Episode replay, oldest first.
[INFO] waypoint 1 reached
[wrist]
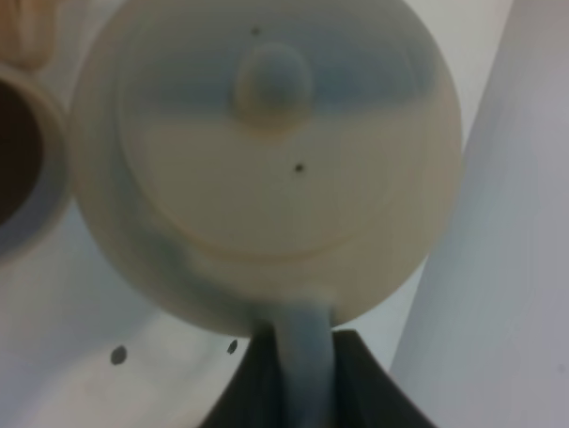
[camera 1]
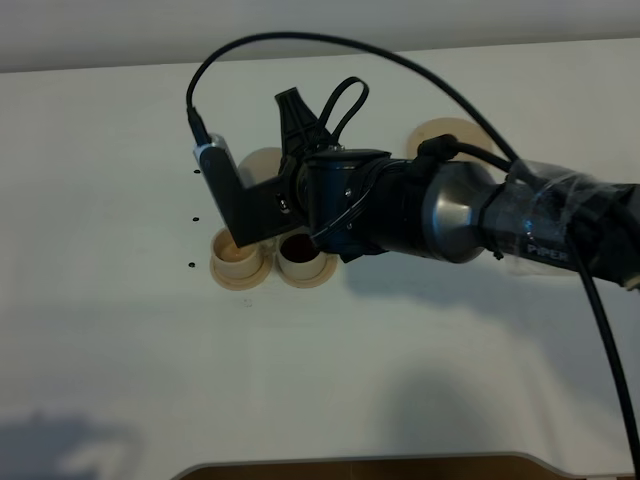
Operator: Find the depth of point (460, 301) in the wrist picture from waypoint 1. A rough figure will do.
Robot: 485 mm
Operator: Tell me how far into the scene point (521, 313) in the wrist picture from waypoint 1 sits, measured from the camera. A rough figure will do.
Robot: 460 mm
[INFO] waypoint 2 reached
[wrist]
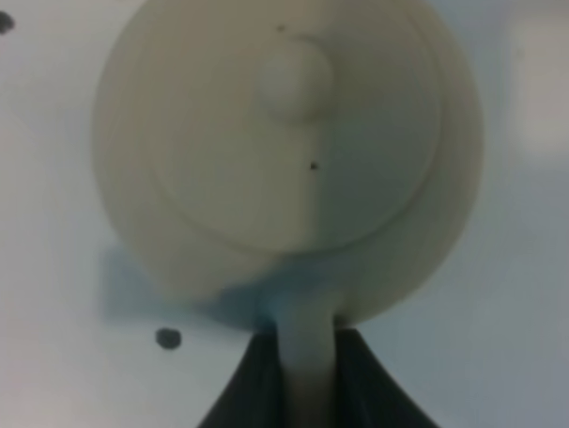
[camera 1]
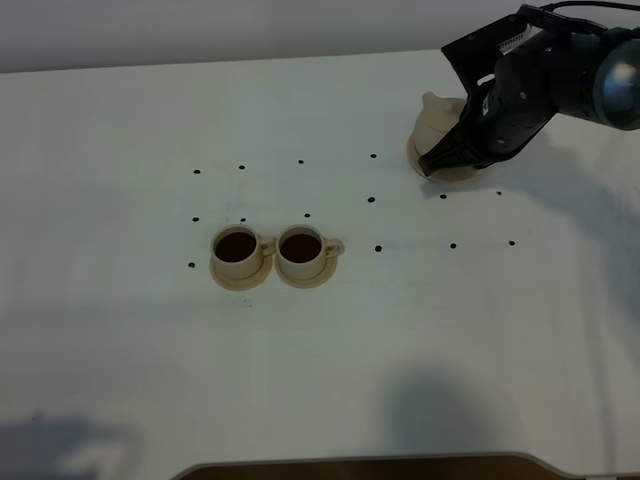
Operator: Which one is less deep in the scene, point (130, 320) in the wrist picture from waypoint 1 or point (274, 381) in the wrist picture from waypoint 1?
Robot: point (274, 381) in the wrist picture from waypoint 1
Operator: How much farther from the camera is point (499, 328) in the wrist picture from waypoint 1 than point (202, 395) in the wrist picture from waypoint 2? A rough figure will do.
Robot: 277 mm
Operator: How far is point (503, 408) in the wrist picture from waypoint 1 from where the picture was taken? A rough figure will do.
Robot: 461 mm
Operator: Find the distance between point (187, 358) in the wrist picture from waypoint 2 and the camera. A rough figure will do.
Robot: 190 mm
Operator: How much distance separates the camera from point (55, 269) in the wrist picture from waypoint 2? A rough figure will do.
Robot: 184 mm
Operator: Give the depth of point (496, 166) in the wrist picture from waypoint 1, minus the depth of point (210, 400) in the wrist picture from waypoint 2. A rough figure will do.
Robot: 283 mm
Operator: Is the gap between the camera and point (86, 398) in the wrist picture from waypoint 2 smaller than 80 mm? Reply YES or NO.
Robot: NO
